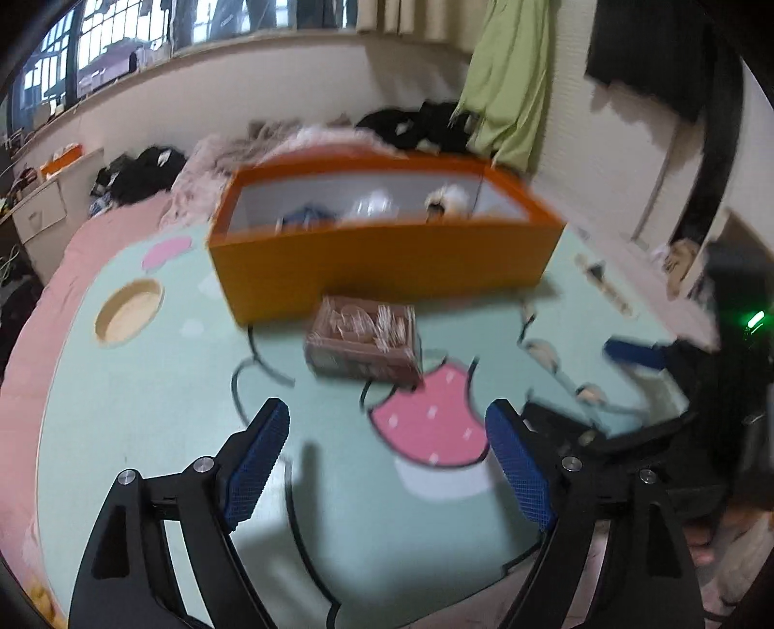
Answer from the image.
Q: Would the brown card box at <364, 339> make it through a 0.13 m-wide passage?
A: yes
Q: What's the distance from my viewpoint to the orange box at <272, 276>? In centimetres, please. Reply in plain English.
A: The z-distance from the camera to the orange box at <272, 276> is 15 cm.
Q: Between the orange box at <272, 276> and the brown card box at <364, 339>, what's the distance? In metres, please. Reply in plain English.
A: A string stretched from the orange box at <272, 276> to the brown card box at <364, 339> would measure 0.06 m.
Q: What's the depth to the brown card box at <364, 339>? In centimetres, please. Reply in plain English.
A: The brown card box at <364, 339> has a depth from the camera of 16 cm.
